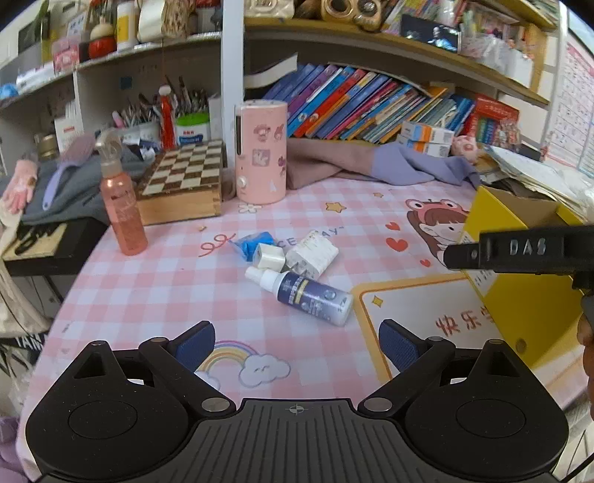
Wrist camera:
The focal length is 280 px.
The distance between the camera and the pink spray bottle @ x=123, y=211 comes out to 0.30 m.
The distance from the camera to pixel x=208, y=370 is 0.23 m.
When pixel x=454, y=126 and the table @ x=155, y=281 are compared by distance to the camera, the closer is the table @ x=155, y=281.
The range from the camera to the blue packet @ x=250, y=241 is 0.33 m.
In this photo, of pixel x=374, y=48 and the white cap @ x=263, y=278, the more distant one is pixel x=374, y=48.
When the small white cube @ x=270, y=255 and pixel x=312, y=135 are compared by camera distance, the farther is pixel x=312, y=135.
The depth of the charger @ x=312, y=255 is 0.31 m.
From the viewpoint of this photo, pixel x=119, y=73 is 0.60 m away.
